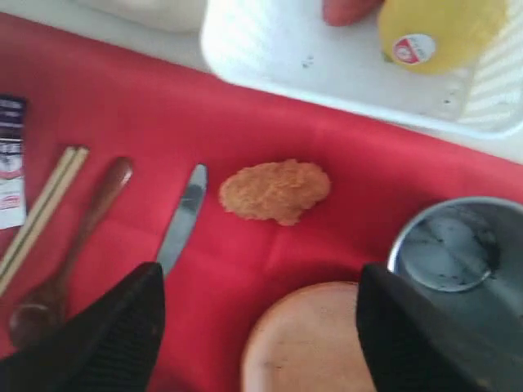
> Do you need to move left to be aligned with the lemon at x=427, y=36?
No.
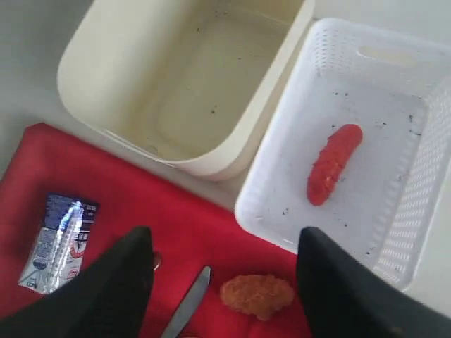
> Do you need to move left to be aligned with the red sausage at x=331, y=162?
No.
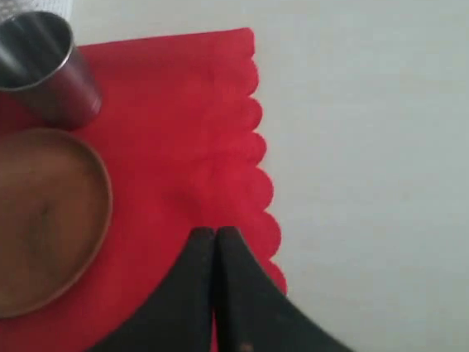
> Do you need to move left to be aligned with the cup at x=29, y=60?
Yes.
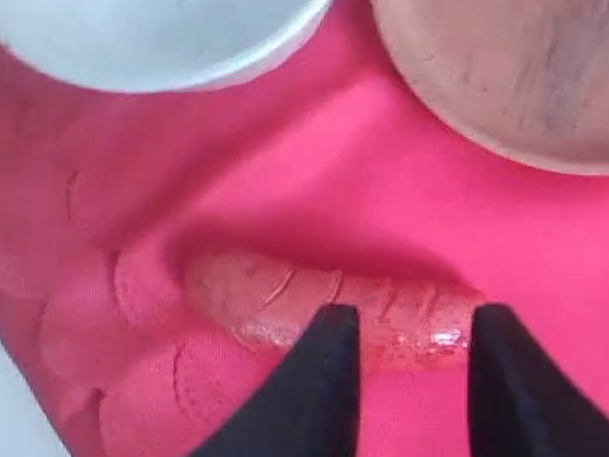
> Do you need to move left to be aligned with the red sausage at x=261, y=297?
Yes.
